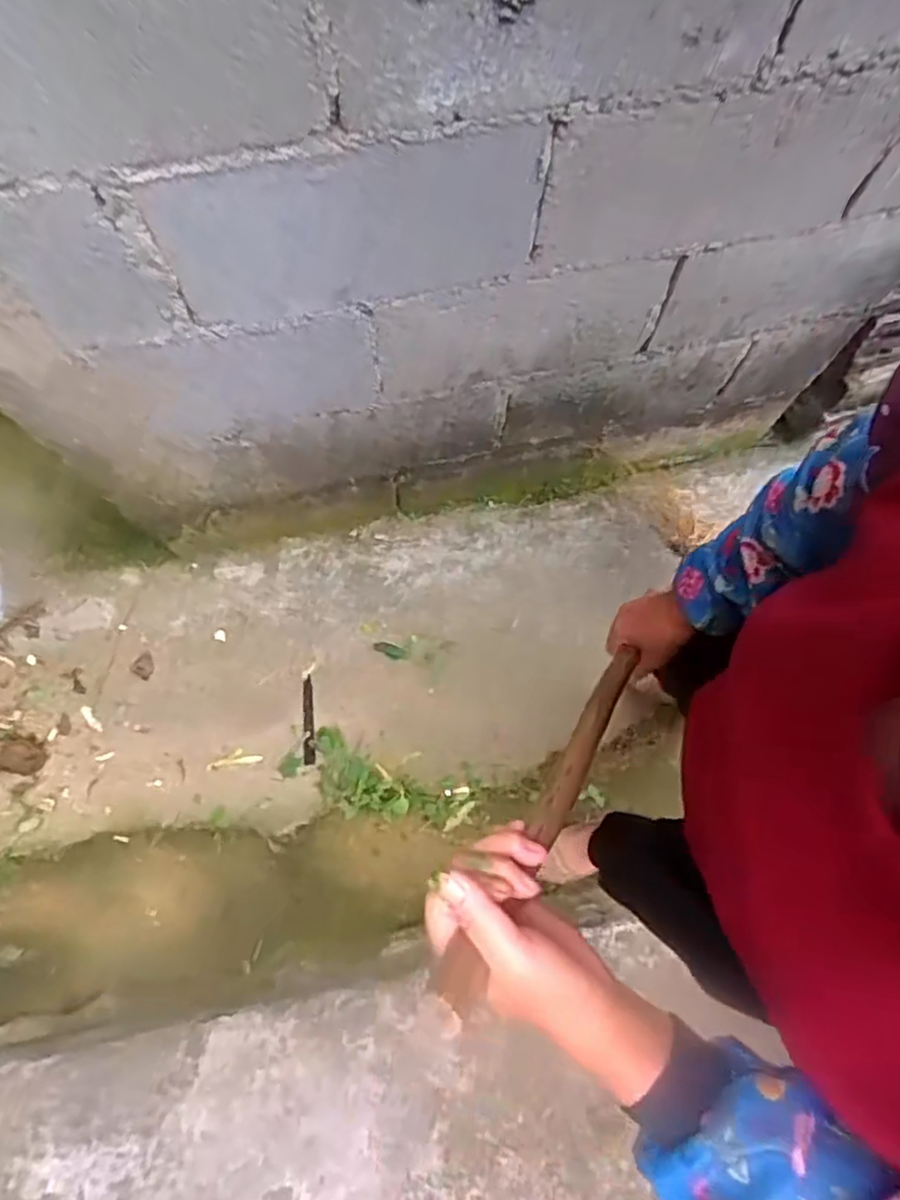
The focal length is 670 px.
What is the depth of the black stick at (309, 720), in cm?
129.9
